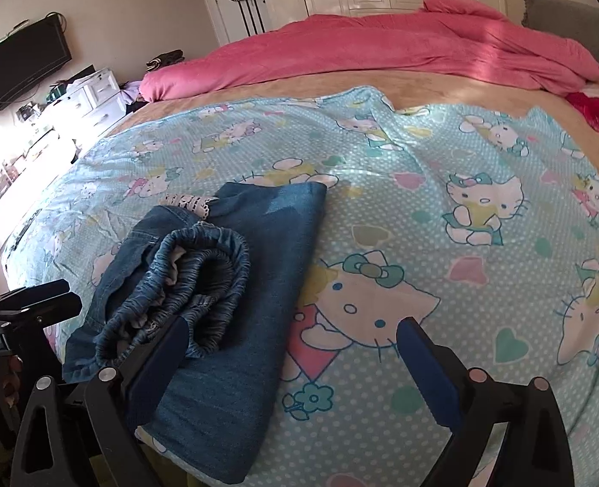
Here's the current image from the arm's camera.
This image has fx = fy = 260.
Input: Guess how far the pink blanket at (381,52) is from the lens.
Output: 54.8 cm
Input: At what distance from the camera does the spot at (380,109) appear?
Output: 33.9 cm
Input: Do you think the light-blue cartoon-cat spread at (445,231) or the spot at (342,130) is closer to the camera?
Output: The light-blue cartoon-cat spread at (445,231)
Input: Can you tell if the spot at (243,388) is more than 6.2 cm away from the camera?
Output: Yes
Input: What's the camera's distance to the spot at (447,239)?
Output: 18.6 cm
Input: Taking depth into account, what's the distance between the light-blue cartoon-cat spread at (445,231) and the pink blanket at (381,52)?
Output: 63.0 cm
